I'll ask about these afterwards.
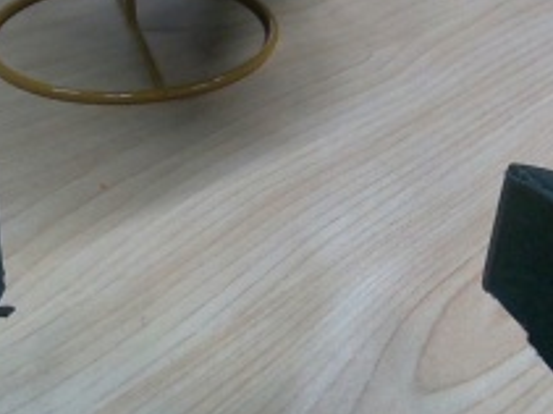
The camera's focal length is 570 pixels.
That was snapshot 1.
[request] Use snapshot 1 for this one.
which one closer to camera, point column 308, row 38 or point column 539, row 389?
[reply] point column 539, row 389
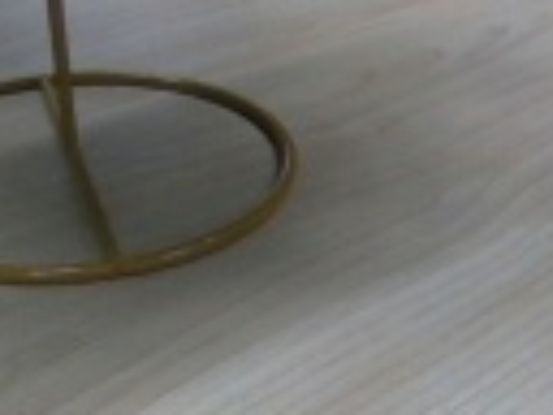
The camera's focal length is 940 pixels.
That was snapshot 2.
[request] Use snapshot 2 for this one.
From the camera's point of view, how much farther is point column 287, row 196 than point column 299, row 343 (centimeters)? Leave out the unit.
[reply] 7.0
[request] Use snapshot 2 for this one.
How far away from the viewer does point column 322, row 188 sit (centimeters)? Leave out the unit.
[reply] 32.1
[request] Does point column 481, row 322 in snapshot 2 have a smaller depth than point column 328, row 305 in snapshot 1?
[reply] no
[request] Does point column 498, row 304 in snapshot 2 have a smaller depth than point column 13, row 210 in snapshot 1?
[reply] no
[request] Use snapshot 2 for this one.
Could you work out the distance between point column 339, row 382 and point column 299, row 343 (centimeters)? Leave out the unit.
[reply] 1.8
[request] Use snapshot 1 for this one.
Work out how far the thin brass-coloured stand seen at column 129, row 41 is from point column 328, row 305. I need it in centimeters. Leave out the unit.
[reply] 19.1
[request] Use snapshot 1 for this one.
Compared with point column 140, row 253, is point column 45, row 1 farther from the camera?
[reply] yes
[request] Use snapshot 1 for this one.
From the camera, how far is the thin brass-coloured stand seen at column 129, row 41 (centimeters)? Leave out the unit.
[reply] 28.9
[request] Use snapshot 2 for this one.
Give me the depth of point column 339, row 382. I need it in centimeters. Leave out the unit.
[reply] 23.0
